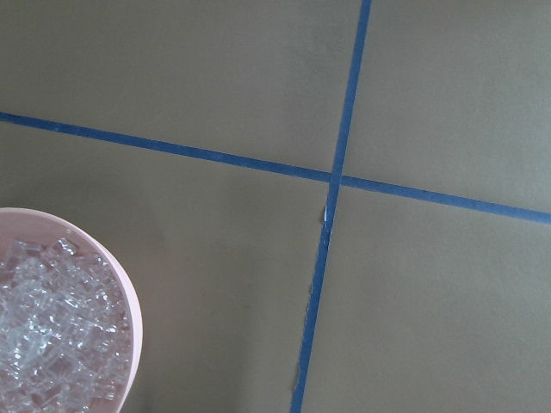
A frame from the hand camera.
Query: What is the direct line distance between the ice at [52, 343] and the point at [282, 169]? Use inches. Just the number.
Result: 10.2
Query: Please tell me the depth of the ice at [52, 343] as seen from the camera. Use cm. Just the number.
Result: 33.4
